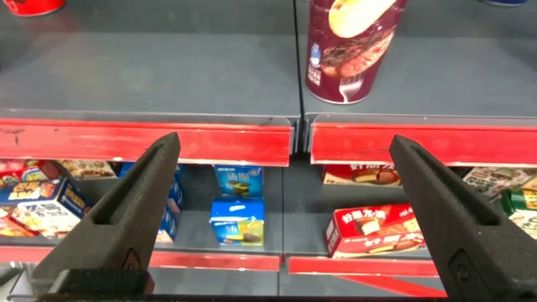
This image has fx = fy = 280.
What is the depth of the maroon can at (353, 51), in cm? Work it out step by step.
Actual span: about 6.2 cm
Endpoints: (307, 49), (385, 53)
Apparent span = sqrt((385 - 307)^2 + (53 - 49)^2) = 78 px
Depth = focal length * actual span / apparent span = 280 * 6.2 / 78 = 22.3 cm
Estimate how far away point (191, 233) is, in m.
0.571
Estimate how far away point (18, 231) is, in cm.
55.3
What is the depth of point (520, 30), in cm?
32.1
